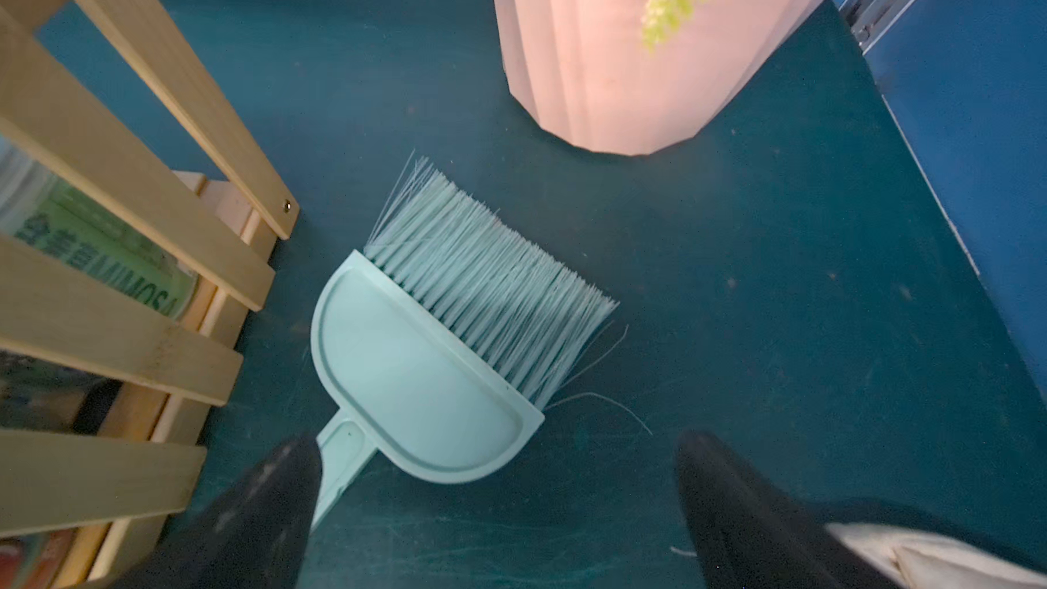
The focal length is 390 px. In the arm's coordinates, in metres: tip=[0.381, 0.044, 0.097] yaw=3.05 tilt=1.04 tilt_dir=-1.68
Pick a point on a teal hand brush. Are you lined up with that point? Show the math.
Teal hand brush: pixel (418, 370)
Spot straight below the gripper: (486, 480)
Gap right in the picture ~ -0.034 m
Gap up in the picture ~ 0.041 m
Picture right, in the arm's axes = (cos(yaw), sin(yaw)) = (cos(3.05), sin(3.05)) = (-0.996, 0.091)
Picture up, in the arm's axes = (-sin(yaw), cos(yaw)) = (-0.091, -0.996)
Move = gap right * picture right + gap up * picture up = -0.034 * (-0.996, 0.091) + 0.041 * (-0.091, -0.996) = (0.030, -0.044) m
Goal = tip + move = (0.381, 0.044) + (0.030, -0.044) = (0.411, 0.000) m
Length of the move = sqrt(0.030**2 + (-0.044)**2) = 0.053 m
Lined up (within 0.02 m)? 0.053 >= 0.02, so no
